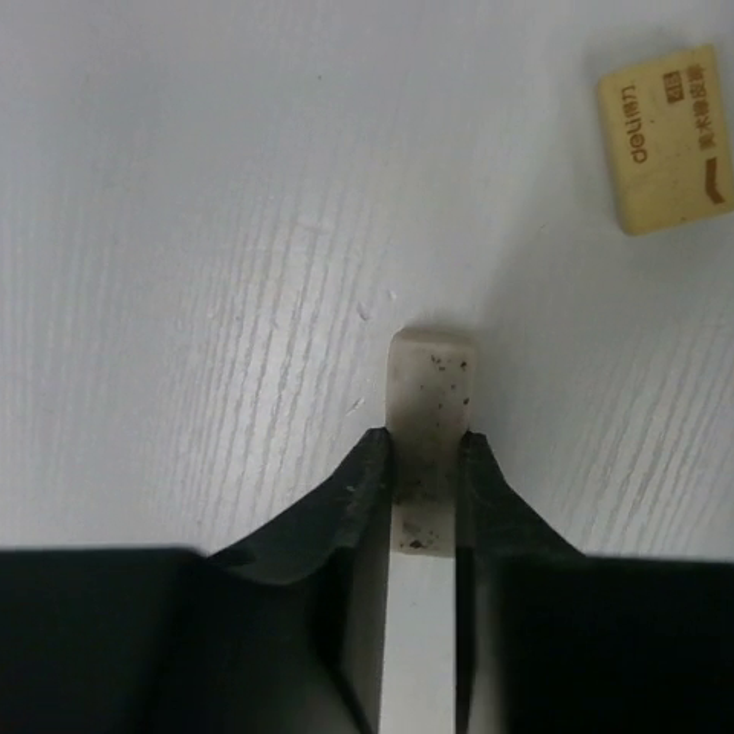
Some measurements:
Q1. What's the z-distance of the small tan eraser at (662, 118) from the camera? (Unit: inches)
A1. Around 4.5 inches.

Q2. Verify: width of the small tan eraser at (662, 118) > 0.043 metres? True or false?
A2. false

